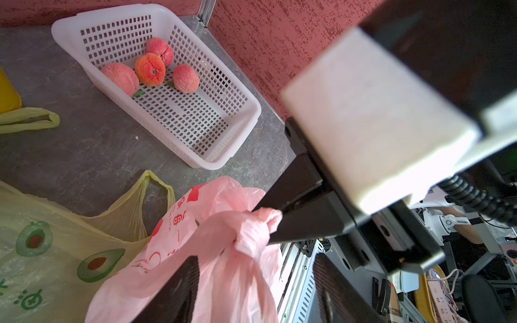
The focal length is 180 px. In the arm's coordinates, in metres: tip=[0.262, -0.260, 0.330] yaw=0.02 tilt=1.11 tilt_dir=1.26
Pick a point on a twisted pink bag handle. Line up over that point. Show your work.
Twisted pink bag handle: pixel (272, 221)
Where the gripper would land: (160, 272)
Gap right in the picture ≈ 0.004 m
Gap up in the picture ≈ 0.019 m
Picture right, in the arm's axes = (cos(yaw), sin(yaw)) = (cos(0.02), sin(0.02)) = (1.000, 0.020)
Picture up, in the arm's axes = (-sin(yaw), cos(yaw)) = (-0.020, 1.000)
Move = gap right · picture right + gap up · picture up = 0.004 · (1.000, 0.020) + 0.019 · (-0.020, 1.000) = (0.004, 0.019) m
Target = tip + move = (0.262, -0.260) + (0.004, 0.019) = (0.266, -0.241) m
Distance to move = √(0.004² + 0.019²) = 0.019 m
Lined up before moving (within 0.02 m)? 0.019 < 0.02, so yes
